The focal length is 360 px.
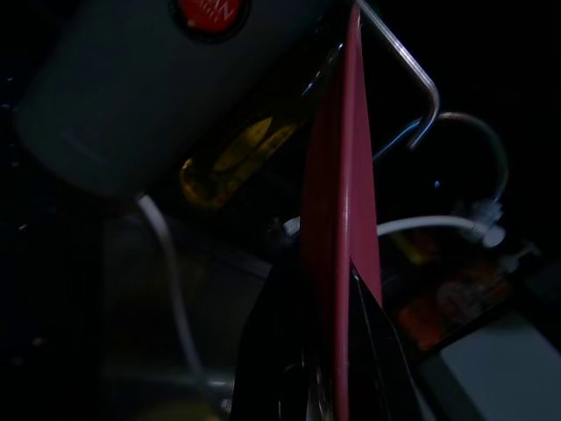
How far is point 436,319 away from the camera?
2.123ft

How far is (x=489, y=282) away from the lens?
0.600 metres

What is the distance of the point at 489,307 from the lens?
60.2 centimetres

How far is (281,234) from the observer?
0.513 metres

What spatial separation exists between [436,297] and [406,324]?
7.6 centimetres

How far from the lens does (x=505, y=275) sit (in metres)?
0.603

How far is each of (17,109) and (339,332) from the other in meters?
0.288

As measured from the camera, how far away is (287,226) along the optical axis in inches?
19.98

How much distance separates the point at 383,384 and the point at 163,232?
32.7cm

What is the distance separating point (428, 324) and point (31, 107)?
2.186 feet

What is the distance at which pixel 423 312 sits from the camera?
66.0 centimetres

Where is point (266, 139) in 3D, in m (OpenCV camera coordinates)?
(-0.017, -0.076, 0.383)

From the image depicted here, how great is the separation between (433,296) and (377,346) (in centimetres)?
65.4

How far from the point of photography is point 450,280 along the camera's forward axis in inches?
25.46

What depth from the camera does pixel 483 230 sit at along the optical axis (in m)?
0.434

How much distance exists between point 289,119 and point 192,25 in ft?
0.558

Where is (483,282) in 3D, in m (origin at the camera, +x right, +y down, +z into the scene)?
(0.344, 0.126, 0.606)

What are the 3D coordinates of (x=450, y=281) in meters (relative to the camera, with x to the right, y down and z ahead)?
(0.306, 0.133, 0.646)
